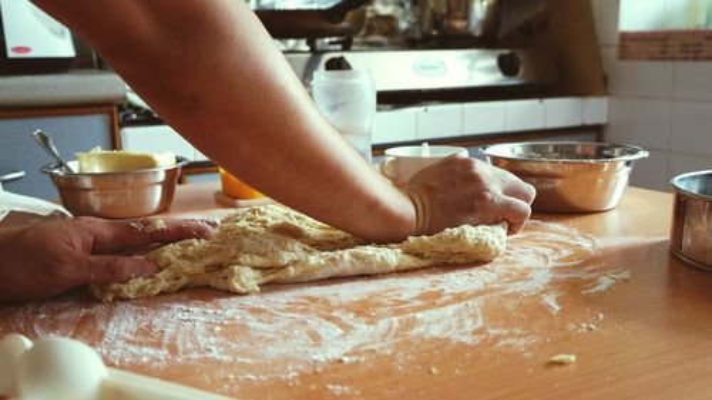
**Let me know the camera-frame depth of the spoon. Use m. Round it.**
1.3 metres.

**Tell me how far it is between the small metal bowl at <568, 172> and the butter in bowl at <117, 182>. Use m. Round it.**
0.5 metres.

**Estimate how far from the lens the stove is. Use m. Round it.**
2.3 metres.

